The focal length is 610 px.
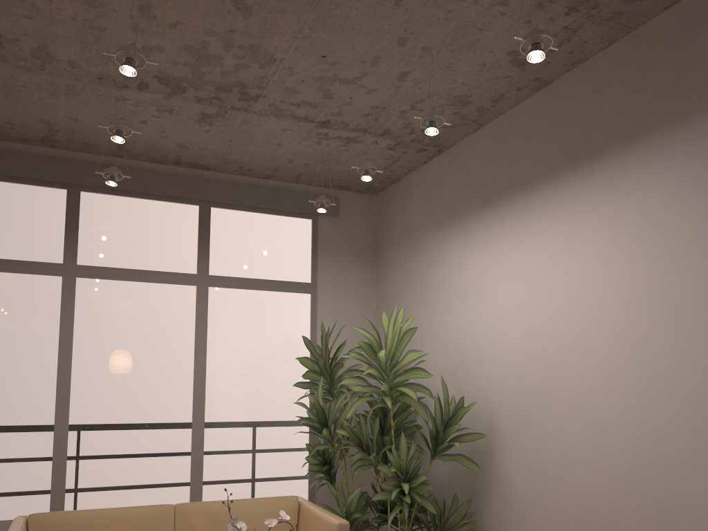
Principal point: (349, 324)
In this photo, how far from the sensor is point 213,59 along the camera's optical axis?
3.44 meters

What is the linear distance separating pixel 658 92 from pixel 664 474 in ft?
6.05

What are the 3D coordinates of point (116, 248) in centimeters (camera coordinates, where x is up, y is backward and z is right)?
(61, -488, -186)

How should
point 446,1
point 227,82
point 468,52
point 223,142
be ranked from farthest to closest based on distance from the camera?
point 223,142 > point 227,82 > point 468,52 > point 446,1

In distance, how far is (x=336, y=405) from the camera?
4677mm

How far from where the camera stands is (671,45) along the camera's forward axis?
9.60 ft

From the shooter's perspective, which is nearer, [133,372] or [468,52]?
[468,52]

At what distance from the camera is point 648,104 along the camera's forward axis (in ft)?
9.96

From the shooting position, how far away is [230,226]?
5275 mm

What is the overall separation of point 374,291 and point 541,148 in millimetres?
2379

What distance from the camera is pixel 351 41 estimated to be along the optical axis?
128 inches

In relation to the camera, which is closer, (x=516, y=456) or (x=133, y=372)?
(x=516, y=456)

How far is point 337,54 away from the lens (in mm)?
3388

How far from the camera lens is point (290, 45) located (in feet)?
10.8

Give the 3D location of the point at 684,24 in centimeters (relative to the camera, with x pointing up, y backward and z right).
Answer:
(141, -287, 158)

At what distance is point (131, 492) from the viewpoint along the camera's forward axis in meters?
4.77

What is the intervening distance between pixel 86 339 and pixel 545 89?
373 cm

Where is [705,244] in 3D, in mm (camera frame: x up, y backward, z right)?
(358, -2720, 1587)

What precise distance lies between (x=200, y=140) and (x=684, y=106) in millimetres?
3220

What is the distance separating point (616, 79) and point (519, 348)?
1.61 meters

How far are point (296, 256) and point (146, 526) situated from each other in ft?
8.87

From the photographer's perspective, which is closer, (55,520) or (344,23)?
(344,23)

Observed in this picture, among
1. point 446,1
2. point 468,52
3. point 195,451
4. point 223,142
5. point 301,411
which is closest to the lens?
point 446,1
